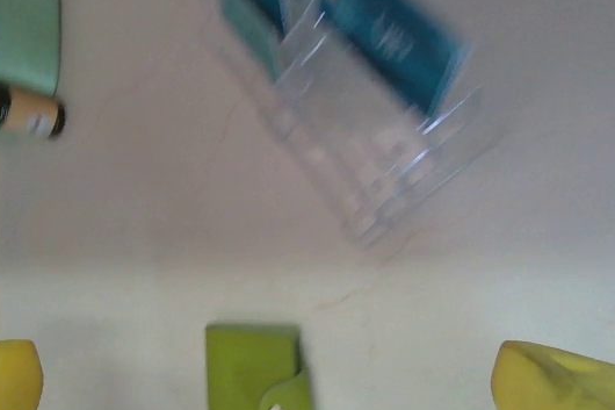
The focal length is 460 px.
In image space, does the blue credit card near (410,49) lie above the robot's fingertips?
yes
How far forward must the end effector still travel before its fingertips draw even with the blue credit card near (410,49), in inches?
4.8 in
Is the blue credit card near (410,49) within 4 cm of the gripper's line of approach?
no
